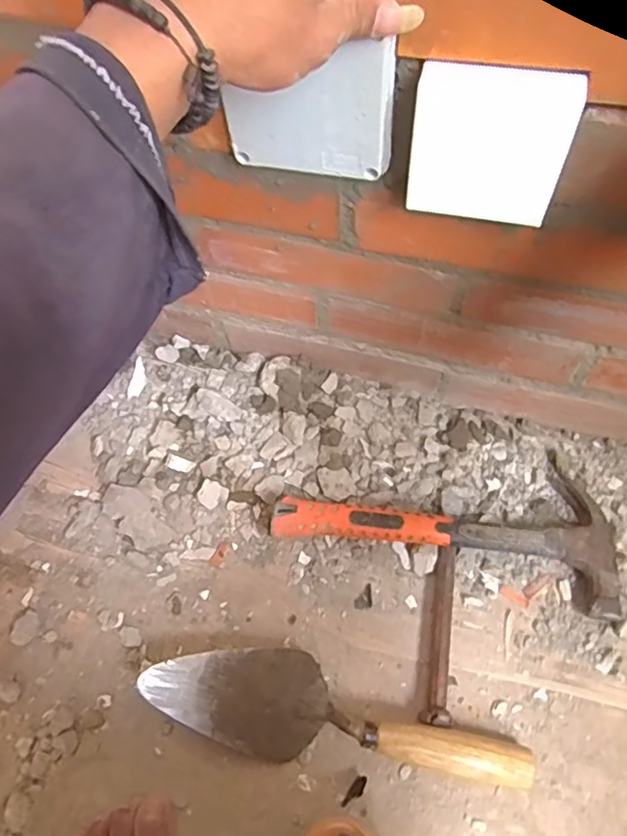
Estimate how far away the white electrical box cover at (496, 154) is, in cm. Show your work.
Endpoints: (412, 125), (572, 144)
Physical size: about 9.4 cm
Size in pixels = sqrt((572 - 412)^2 + (144 - 125)^2) = 161 px
Focal length: about 590 px
Depth = focal length * physical size / size in pixels = 590 * 9.4 / 161 = 34.4 cm
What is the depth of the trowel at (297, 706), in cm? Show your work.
Endpoints: (159, 711), (528, 748)
Physical size: about 30.0 cm
Size in pixels = sqrt((528 - 159)^2 + (748 - 711)^2) = 371 px
Depth = focal length * physical size / size in pixels = 590 * 30.0 / 371 = 47.7 cm
